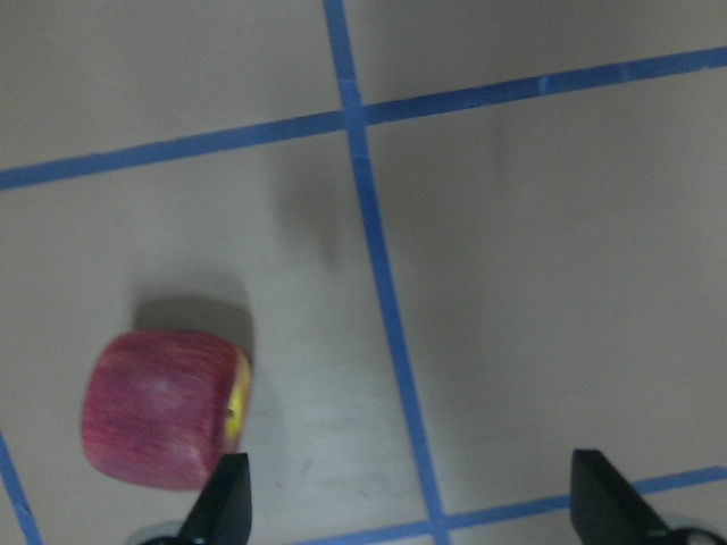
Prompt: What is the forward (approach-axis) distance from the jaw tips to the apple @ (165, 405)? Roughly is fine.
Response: roughly 8 cm

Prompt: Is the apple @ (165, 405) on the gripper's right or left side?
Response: left

